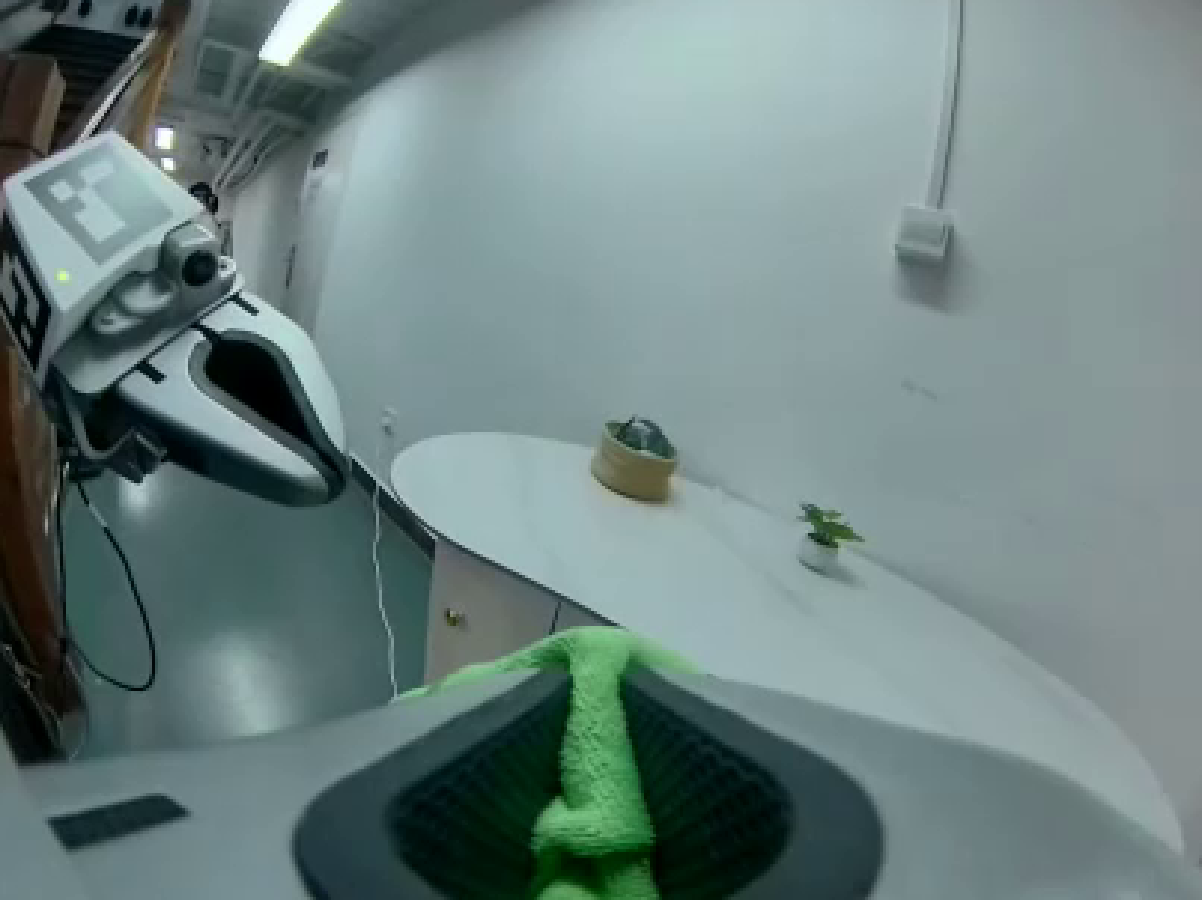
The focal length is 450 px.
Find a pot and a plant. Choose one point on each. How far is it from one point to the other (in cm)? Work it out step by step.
Pot: at (636, 460), depth ≈ 73.8 cm
Plant: at (827, 537), depth ≈ 64.0 cm
Offset in the image plane ≈ 31.3 cm
Depth offset = 73.8 - 64.0 = 9.8 cm
Total distance = √(offset in the image plane² + depth offset²) = √(31.3² + 9.8²) = 32.8 cm
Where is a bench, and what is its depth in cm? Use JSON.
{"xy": [827, 651], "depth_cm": 44.2}
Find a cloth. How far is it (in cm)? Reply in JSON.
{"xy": [592, 821], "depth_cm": 7.9}
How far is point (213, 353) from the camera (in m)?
0.175
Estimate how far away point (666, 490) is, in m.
0.790
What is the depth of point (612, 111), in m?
1.078
